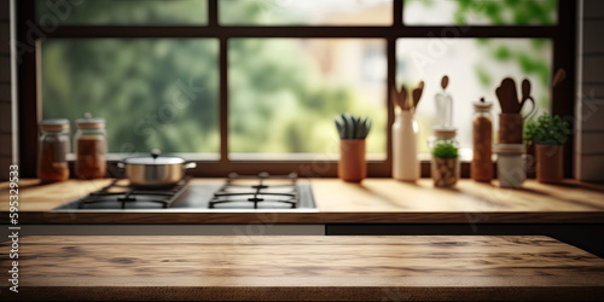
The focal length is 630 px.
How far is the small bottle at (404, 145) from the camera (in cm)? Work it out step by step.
Endpoints: (406, 110), (406, 181)
Real size: about 27.7 cm
Size in pixels = 181 - 110 = 71 px
Distance from the camera = focal length * real size / size in pixels = 630 * 27.7 / 71 = 245.8 cm
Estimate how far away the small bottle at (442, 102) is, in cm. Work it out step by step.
Endpoints: (444, 74), (444, 129)
Real size: about 21.9 cm
Size in pixels = 129 - 74 = 55 px
Distance from the camera = focal length * real size / size in pixels = 630 * 21.9 / 55 = 250.9 cm
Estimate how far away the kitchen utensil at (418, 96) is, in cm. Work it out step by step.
Endpoints: (422, 80), (414, 109)
Real size: about 11.7 cm
Size in pixels = sqrt((422 - 414)^2 + (109 - 80)^2) = 30 px
Distance from the camera = focal length * real size / size in pixels = 630 * 11.7 / 30 = 245.7 cm
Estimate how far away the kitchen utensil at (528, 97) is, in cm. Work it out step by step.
Endpoints: (524, 78), (530, 118)
Real size: about 15.3 cm
Size in pixels = sqrt((530 - 524)^2 + (118 - 78)^2) = 40 px
Distance from the camera = focal length * real size / size in pixels = 630 * 15.3 / 40 = 241.0 cm
